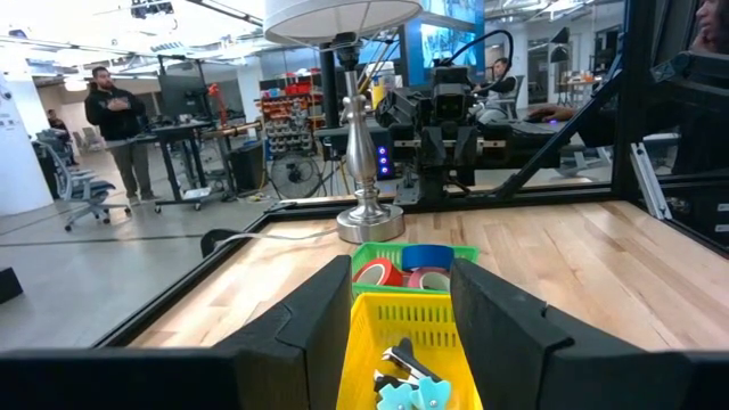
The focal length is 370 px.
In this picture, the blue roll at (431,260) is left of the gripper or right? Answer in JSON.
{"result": "right"}

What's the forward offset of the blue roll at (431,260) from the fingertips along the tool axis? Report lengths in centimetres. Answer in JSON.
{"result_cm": 24}

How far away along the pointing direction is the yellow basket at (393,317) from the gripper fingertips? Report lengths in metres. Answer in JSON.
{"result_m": 0.17}

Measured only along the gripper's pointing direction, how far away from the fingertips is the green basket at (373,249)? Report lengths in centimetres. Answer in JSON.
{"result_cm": 30}

